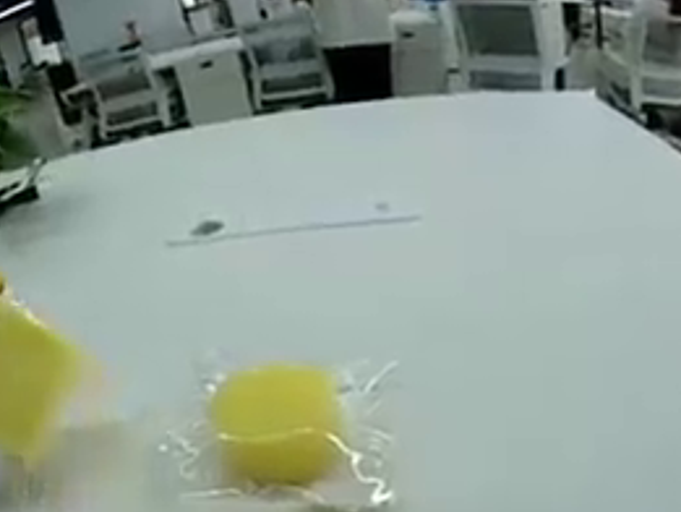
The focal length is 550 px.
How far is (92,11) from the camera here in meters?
4.977

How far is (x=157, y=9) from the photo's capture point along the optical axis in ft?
16.889

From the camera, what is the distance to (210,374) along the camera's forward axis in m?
0.408

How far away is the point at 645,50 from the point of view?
2.436 m

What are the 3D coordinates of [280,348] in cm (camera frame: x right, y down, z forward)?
(-4.7, 7.3, 42.7)

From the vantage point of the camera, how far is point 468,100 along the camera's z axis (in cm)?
108.5

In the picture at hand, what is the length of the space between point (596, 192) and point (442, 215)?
0.208m

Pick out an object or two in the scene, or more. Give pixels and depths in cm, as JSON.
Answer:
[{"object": "round yellow block", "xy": [280, 424], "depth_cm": 30.0}, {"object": "square yellow block", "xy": [11, 380], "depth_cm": 30.1}]

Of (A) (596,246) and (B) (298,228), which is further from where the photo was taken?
(B) (298,228)

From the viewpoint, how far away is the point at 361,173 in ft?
2.480

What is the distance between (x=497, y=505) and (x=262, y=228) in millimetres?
439

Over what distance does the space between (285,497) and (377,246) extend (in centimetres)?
31.1

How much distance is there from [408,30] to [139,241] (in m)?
2.716

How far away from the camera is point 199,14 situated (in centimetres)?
537.6

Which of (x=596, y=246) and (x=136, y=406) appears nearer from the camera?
(x=136, y=406)

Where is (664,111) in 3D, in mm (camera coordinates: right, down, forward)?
(1850, -861, 2648)

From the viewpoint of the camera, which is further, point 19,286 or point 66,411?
point 19,286

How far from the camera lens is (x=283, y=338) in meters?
0.439
